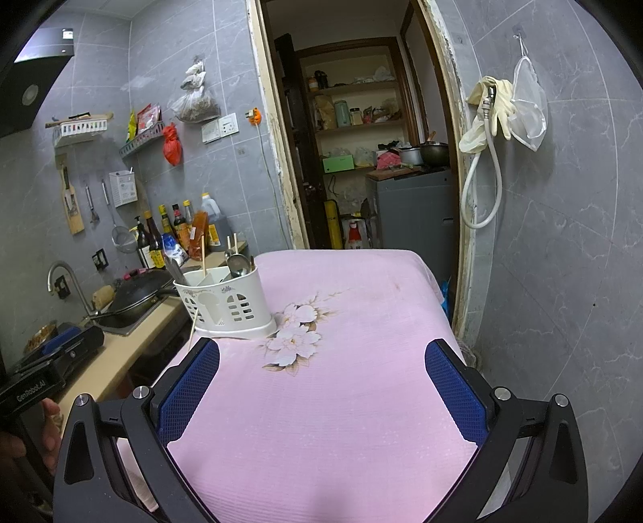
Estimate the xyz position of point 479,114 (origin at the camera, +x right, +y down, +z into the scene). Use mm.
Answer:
(545, -524, 582)

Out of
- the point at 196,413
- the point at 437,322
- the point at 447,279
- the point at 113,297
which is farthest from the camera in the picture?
the point at 447,279

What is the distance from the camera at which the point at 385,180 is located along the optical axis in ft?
3.89

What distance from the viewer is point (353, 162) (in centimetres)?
189.0

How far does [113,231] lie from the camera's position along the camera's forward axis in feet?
2.69

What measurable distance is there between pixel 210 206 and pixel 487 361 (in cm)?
143.8

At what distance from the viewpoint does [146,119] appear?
0.76 metres

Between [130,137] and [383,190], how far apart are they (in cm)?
130.1

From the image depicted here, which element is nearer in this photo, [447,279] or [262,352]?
[262,352]

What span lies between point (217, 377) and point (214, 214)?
744 mm

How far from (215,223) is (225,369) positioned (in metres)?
0.71

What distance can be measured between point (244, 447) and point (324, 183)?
6.964ft

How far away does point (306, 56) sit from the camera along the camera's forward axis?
1.57 meters

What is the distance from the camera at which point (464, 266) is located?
96.2cm

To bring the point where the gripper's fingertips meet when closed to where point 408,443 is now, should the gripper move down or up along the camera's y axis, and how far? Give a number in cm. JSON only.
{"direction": "down", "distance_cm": 15.7}

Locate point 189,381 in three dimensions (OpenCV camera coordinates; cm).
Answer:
(-4.9, 4.3, 7.8)

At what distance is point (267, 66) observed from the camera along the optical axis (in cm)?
71.7

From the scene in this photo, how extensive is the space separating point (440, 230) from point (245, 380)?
50.51 inches

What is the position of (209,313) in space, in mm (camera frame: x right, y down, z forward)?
(-204, 83, 427)

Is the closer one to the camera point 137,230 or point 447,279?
point 137,230

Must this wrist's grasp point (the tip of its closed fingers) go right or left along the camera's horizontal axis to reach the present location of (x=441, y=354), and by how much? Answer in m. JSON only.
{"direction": "right", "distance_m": 0.050}

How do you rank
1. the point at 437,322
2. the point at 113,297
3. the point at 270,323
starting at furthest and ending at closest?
the point at 113,297 → the point at 270,323 → the point at 437,322

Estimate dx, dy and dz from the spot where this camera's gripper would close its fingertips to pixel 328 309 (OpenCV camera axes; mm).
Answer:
(18, 45, 354)

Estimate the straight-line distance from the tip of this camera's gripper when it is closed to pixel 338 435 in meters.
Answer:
0.20

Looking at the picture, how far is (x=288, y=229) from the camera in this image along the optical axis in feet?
3.31

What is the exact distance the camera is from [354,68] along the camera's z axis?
165.7 centimetres

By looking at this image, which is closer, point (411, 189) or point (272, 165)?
point (272, 165)
